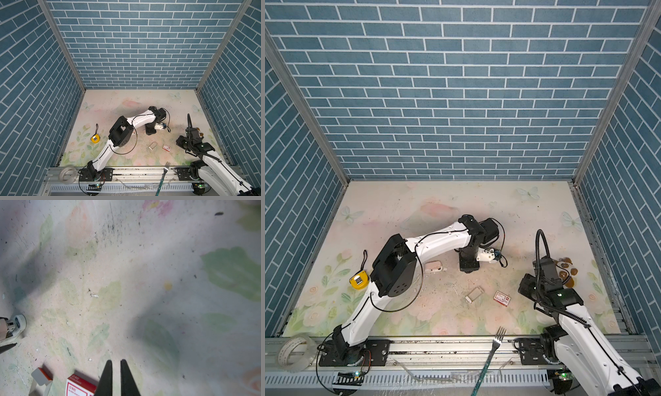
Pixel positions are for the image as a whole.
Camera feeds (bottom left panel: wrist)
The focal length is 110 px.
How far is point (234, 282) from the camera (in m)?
0.08
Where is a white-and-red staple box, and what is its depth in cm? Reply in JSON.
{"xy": [81, 385], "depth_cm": 14.0}
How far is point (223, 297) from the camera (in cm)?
8.6
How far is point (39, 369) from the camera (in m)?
0.18
